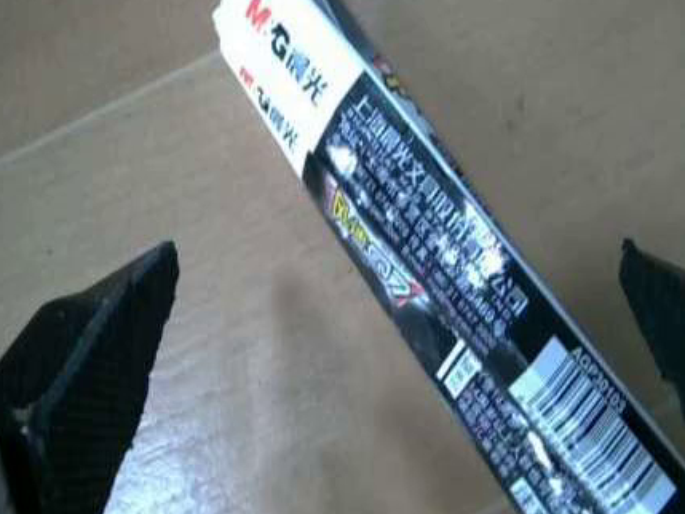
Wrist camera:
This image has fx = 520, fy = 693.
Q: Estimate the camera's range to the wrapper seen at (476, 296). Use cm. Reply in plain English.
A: The camera sees the wrapper seen at (476, 296) at a depth of 12.6 cm.
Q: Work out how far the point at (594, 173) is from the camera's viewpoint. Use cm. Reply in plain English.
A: The distance between the lens and the point at (594, 173) is 17.4 cm.
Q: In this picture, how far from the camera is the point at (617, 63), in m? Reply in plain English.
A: The camera sees the point at (617, 63) at a depth of 0.182 m.
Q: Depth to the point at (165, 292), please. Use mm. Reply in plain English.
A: The point at (165, 292) sits 113 mm from the camera.
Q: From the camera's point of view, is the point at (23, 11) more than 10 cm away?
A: Yes.
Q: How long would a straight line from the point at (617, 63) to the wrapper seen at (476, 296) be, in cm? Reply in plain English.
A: The distance from the point at (617, 63) to the wrapper seen at (476, 296) is 10.4 cm.
